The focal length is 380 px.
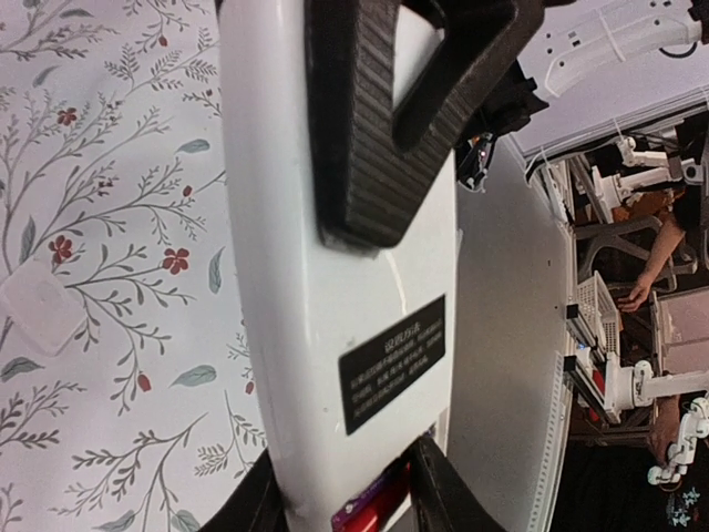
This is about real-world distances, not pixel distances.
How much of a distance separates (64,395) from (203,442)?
89 mm

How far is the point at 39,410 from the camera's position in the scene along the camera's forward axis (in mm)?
145

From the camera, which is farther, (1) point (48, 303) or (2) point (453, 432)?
(2) point (453, 432)

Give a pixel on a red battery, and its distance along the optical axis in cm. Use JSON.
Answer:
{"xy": [371, 508], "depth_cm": 7.5}

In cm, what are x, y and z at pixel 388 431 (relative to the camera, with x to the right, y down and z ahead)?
(0.8, 3.6, 7.4)

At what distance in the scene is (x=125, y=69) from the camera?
21.5cm

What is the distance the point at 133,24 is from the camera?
8.74 inches

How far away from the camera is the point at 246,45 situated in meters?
0.046

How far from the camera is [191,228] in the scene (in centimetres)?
23.1

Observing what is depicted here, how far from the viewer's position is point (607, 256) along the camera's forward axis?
5.234ft

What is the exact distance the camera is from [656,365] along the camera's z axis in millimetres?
2245

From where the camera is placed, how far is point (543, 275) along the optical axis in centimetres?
60.1

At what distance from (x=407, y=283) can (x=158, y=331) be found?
0.186 metres

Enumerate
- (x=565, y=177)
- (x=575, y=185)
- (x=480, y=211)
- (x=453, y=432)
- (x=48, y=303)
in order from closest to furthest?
(x=48, y=303), (x=453, y=432), (x=480, y=211), (x=565, y=177), (x=575, y=185)

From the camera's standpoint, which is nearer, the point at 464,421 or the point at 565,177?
the point at 464,421

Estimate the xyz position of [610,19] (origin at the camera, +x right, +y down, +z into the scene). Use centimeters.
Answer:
(24.1, -22.3, 24.3)

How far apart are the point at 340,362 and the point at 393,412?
2.4cm

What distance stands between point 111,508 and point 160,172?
0.212 m
